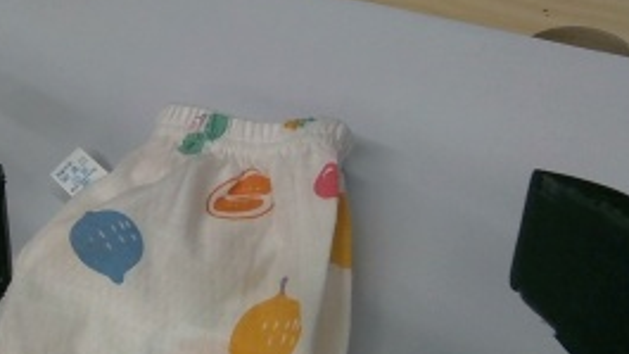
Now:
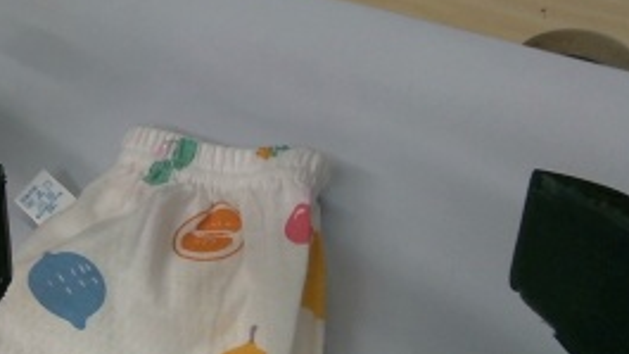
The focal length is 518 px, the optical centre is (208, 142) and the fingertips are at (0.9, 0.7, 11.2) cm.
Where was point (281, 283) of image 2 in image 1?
[310, 239]
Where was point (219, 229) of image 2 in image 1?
[250, 193]
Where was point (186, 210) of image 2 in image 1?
[219, 175]
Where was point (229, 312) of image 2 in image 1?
[260, 267]
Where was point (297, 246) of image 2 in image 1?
[325, 204]
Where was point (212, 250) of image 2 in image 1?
[244, 210]
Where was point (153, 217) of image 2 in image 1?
[188, 180]
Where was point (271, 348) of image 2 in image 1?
[302, 297]
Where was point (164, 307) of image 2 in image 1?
[199, 262]
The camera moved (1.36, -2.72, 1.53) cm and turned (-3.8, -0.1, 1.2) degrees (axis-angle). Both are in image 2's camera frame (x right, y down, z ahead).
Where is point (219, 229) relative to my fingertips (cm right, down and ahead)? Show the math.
Same point in image 1: (250, 193)
Lens distortion: small
Without the rotation = (250, 193) rotated by (3.8, 0.1, -1.2) degrees = (251, 158)
Disparity in y = 158 − 229 = -71 px
Pixels from centre = 158 − 142 = 16 px
Depth = (focal length × move down − pixels from centre × move ahead) ÷ disparity = (518 × (-2.72) − 16 × 1.53) ÷ (-71) = (-1408.96 − 24.48) ÷ (-71) = -1433.44 ÷ (-71) = 20.2 cm
Right of the camera = (x − centre x) × depth ÷ focal length = (219 − 208) × 20.2 ÷ 518 = 0.4 cm
Down from the camera = (y − centre y) × depth ÷ focal length = (229 − 142) × 20.2 ÷ 518 = 3.4 cm
Offset = (right, down, depth) − fingertips = (0.4, 3.4, 20.2) − (0.9, 0.7, 11.2) = (-0.5, 2.7, 9.0) cm
Between the fingers? no
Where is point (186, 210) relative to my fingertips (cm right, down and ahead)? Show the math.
Same point in image 1: (219, 175)
Lens distortion: small
Without the rotation = (219, 175) rotated by (3.8, 0.1, -1.2) degrees = (220, 140)
Disparity in y = 140 − 210 = -70 px
Pixels from centre = 140 − 142 = -2 px
Depth = (focal length × move down − pixels from centre × move ahead) ÷ disparity = (518 × (-2.72) − (-2) × 1.53) ÷ (-70) = (-1408.96 − (-3.06)) ÷ (-70) = -1405.9 ÷ (-70) = 20.1 cm
Right of the camera = (x − centre x) × depth ÷ focal length = (186 − 208) × 20.1 ÷ 518 = -0.9 cm
Down from the camera = (y − centre y) × depth ÷ focal length = (210 − 142) × 20.1 ÷ 518 = 2.6 cm
Offset = (right, down, depth) − fingertips = (-0.9, 2.6, 20.1) − (0.9, 0.7, 11.2) = (-1.8, 1.9, 8.9) cm
Between the fingers? no
